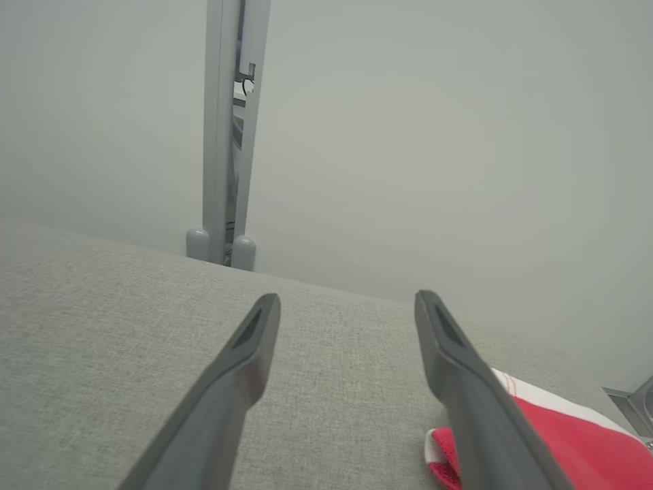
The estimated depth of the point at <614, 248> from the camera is 20.6 inches.
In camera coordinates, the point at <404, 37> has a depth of 17.1 inches.
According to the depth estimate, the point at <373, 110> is 18.9 inches from the camera.
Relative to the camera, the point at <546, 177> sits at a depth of 19.2 inches.
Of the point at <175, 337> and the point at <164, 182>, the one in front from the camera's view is the point at <175, 337>.
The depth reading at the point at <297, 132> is 20.1 inches.
